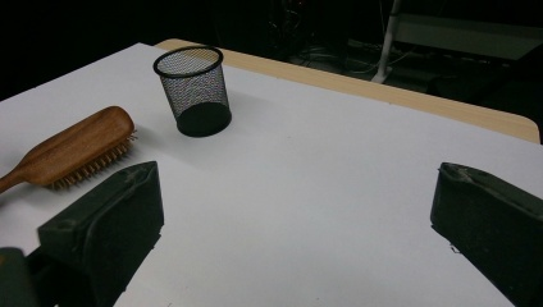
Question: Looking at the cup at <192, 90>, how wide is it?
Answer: 7.6 centimetres

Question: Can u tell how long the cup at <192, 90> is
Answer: 12.4 centimetres

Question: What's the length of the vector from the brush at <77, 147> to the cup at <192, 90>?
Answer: 15.4 centimetres

